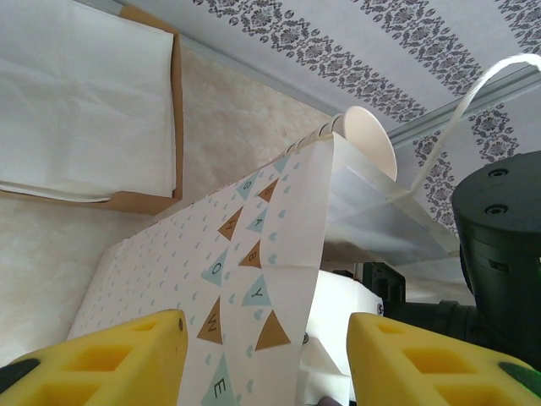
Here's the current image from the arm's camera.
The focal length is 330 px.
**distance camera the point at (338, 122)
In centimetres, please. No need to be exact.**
31 cm

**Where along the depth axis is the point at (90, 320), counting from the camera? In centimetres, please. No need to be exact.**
25 cm

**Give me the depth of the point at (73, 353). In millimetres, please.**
67 mm

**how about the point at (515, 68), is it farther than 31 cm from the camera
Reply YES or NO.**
YES

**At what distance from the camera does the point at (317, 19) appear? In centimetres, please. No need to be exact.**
50 cm

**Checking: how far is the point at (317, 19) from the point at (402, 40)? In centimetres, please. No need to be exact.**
17 cm

